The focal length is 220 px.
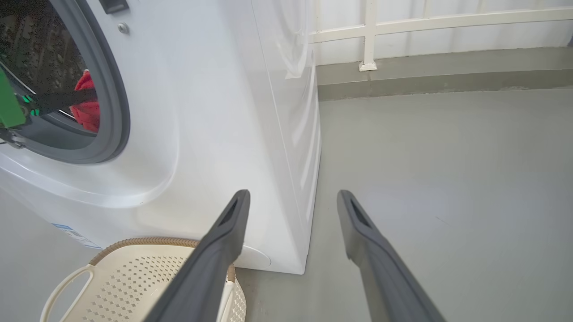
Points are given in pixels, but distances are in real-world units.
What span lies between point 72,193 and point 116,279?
179mm

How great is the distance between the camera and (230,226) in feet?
0.278

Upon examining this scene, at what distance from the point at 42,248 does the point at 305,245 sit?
818mm

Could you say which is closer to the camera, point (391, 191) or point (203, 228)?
point (203, 228)

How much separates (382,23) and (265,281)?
1039mm

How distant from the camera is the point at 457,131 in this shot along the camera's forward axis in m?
0.677

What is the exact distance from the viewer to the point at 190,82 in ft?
0.578

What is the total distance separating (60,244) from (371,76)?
1.255m

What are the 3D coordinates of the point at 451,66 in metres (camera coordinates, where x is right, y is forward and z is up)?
(0.674, 0.864, 0.461)

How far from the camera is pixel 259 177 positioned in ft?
0.789

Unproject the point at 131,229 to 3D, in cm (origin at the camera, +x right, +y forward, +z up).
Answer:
(-29.1, 41.0, -9.5)

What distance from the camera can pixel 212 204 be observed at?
29.6cm

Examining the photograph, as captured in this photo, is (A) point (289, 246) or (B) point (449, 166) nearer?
(A) point (289, 246)

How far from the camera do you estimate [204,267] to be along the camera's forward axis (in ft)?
0.222

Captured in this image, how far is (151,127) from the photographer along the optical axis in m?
0.242

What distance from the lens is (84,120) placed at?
1.098ft

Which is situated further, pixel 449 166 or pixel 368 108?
pixel 368 108

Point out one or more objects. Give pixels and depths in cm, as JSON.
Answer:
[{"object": "white rail", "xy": [367, 36], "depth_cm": 88.7}, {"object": "low curb", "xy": [425, 81], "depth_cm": 84.6}]
